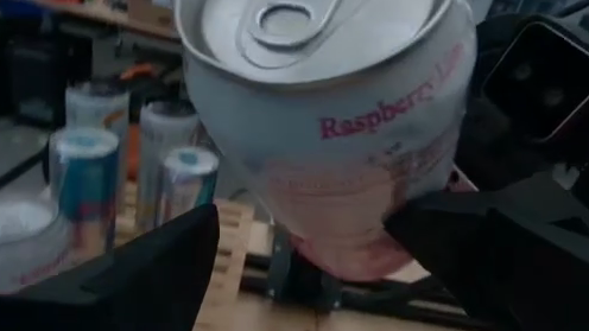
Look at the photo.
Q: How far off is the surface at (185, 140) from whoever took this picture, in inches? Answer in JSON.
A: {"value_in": 16.0}
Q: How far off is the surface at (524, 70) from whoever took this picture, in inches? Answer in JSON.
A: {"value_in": 6.6}
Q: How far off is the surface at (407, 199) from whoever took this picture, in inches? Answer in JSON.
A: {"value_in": 4.2}
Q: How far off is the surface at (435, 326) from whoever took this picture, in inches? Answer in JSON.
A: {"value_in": 25.5}
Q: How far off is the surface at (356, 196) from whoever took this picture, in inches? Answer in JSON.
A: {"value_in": 3.8}
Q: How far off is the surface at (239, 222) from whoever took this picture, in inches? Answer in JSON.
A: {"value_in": 20.4}
